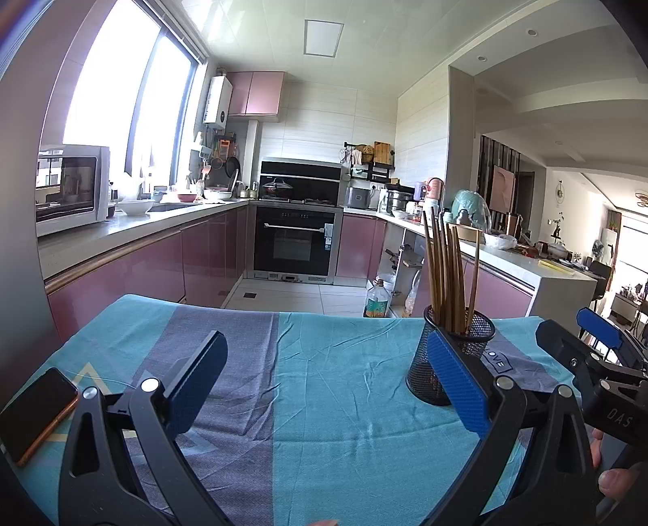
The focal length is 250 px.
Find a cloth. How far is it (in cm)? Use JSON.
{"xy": [324, 424], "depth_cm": 18.3}
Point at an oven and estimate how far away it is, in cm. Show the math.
Location: (295, 242)
Opposite edges: (290, 281), (297, 204)
Apparent span = √((297 − 290)² + (281 − 204)²) = 77 px
True span ≈ 73.1 cm
Distance from the camera = focal length × true span ÷ apparent span = 250 × 73.1 ÷ 77 = 237.3 cm
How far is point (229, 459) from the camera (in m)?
0.130
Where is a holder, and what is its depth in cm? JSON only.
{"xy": [423, 373], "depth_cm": 23.1}
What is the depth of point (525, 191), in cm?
294.9
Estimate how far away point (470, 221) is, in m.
1.251
